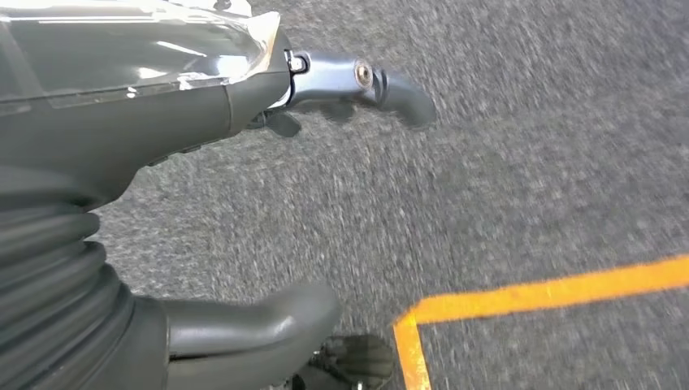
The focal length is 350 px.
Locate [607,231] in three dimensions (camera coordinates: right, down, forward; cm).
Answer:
(30.4, 3.9, 40.3)

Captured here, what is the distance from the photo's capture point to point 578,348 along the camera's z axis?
1.262 ft

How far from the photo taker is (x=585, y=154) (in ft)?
1.372

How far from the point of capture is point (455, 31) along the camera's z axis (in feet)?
1.479

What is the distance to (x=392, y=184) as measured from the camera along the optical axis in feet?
1.402

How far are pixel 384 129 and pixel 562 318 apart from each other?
0.300m

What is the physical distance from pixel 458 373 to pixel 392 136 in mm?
285

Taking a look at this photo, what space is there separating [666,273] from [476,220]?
21.7 cm

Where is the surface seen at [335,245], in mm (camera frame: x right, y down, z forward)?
(-14, 57, 420)

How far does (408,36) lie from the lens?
17.83 inches

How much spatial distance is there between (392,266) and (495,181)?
161 mm

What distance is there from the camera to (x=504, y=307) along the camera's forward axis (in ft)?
1.306

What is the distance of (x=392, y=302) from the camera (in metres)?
0.408

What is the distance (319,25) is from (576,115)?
0.344 meters

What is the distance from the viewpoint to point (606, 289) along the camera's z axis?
0.394 m

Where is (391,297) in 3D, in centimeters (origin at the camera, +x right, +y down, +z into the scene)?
(5.2, 11.6, 40.9)

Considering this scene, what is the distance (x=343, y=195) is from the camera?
42.9cm

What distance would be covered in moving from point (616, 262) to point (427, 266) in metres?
0.215
